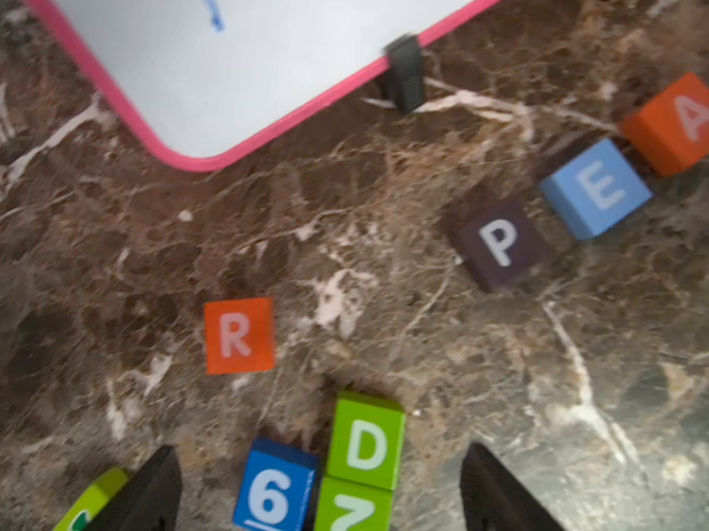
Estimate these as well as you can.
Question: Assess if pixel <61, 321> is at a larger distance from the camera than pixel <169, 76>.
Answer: Yes

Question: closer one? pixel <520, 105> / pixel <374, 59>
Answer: Pixel <374, 59>

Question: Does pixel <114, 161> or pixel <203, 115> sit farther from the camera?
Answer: Pixel <114, 161>

